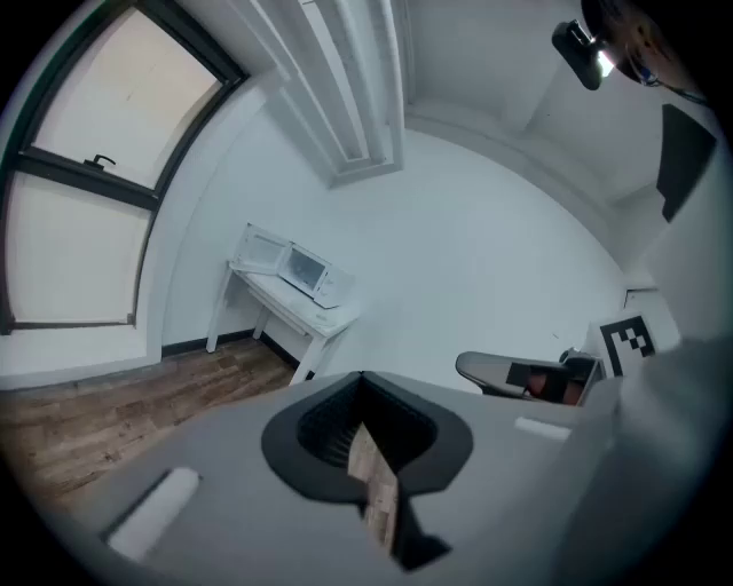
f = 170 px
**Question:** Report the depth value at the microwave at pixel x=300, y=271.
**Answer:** 1055 millimetres, roughly.

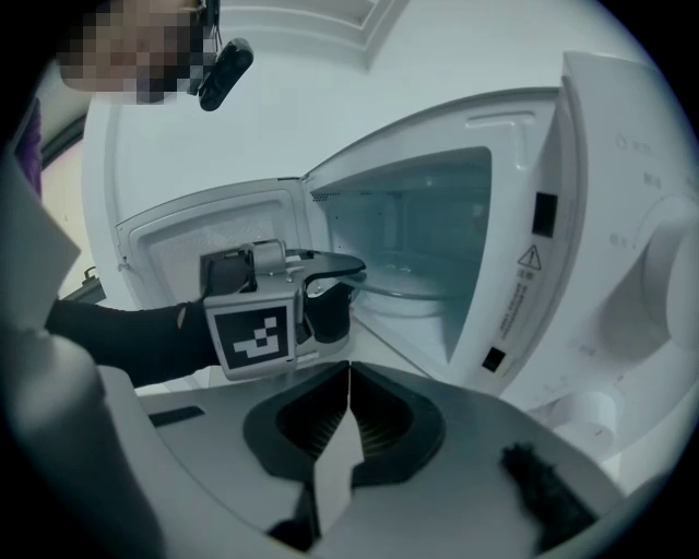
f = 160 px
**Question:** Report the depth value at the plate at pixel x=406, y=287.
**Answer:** 293 millimetres, roughly.

